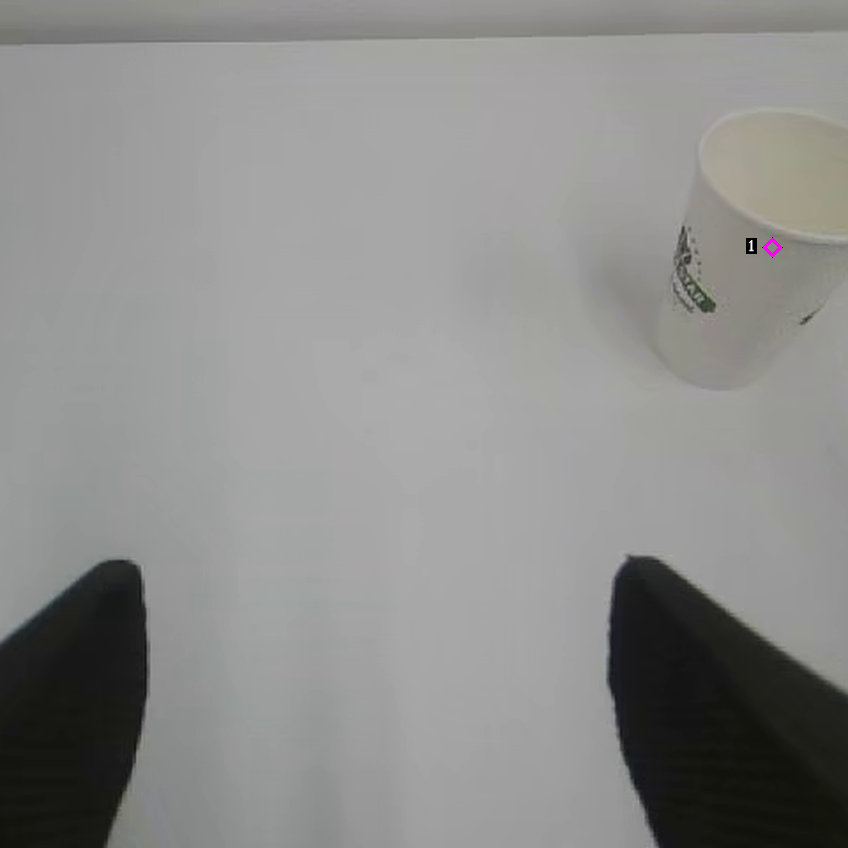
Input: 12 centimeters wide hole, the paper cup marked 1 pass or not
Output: yes
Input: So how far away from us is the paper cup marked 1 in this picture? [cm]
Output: approximately 35.6 centimeters
